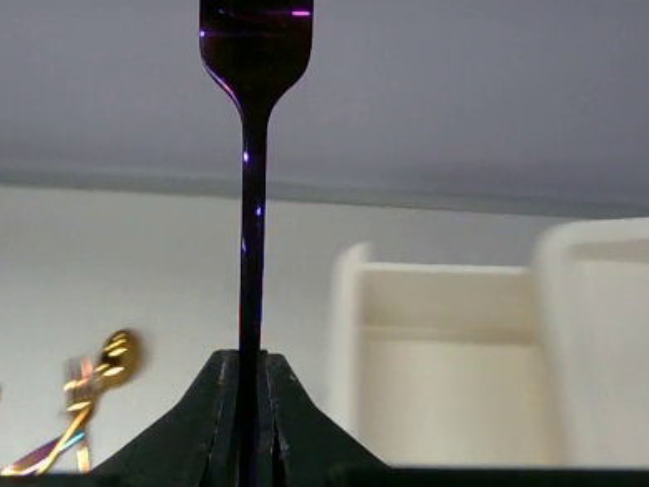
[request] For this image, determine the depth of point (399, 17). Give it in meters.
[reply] 0.56 meters
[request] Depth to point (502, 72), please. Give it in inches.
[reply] 24 inches
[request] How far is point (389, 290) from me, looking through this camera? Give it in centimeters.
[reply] 40 centimeters
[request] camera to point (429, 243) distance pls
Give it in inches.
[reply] 27 inches
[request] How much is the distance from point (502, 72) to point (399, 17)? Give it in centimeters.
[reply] 11 centimeters
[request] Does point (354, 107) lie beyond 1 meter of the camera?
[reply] no
